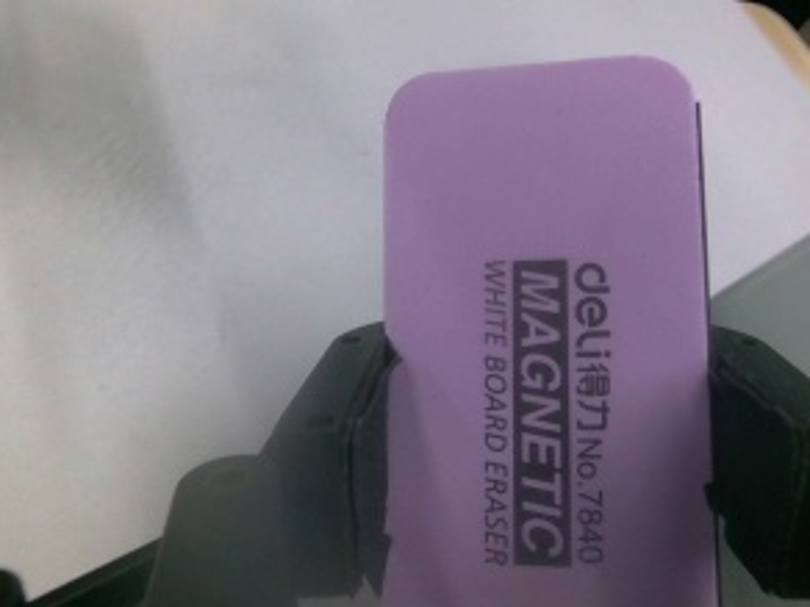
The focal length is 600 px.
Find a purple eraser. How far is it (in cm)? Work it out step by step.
Location: (550, 569)
Endpoints: (403, 361), (705, 361)
Size in the image = 705 - 403 = 302 px
True size ~ 4.1 cm
Distance from the camera = focal length * true size / size in the image = 600 * 4.1 / 302 = 8.1 cm
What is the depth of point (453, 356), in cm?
8.4
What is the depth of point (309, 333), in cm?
16.5
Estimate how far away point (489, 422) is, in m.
0.08
